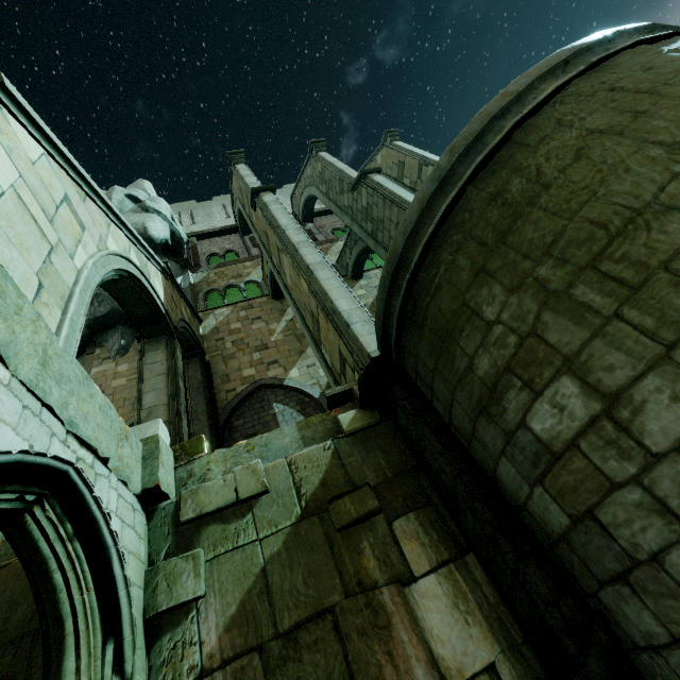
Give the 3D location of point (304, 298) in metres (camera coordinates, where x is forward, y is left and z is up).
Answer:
(9.09, 0.95, 1.12)

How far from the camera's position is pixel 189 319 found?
41.3ft

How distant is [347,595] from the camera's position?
3.55 metres

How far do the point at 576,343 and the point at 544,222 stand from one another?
1.08 metres

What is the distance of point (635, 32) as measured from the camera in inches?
137

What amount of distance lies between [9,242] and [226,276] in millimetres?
16191

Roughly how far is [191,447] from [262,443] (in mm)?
1045

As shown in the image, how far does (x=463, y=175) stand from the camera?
3.59 m

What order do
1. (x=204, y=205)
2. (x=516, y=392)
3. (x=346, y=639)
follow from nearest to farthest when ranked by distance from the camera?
(x=516, y=392) < (x=346, y=639) < (x=204, y=205)

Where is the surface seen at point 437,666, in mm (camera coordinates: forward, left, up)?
(3131, -895, -3009)

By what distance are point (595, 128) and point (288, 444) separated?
16.3ft

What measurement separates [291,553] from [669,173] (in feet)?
15.8

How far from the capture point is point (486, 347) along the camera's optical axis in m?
3.26

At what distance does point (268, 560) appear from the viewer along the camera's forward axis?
3.82 meters

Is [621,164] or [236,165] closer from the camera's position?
[621,164]

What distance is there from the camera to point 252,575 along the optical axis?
3.72 metres

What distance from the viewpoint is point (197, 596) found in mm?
3521

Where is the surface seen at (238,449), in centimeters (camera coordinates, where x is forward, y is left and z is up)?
(504, 150, -163)

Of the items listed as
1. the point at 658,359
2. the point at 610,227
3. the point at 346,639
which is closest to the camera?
the point at 658,359

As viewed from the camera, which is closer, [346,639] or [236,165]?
[346,639]

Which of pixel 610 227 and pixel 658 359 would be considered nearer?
pixel 658 359

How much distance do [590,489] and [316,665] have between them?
291 centimetres

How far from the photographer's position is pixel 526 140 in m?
3.27
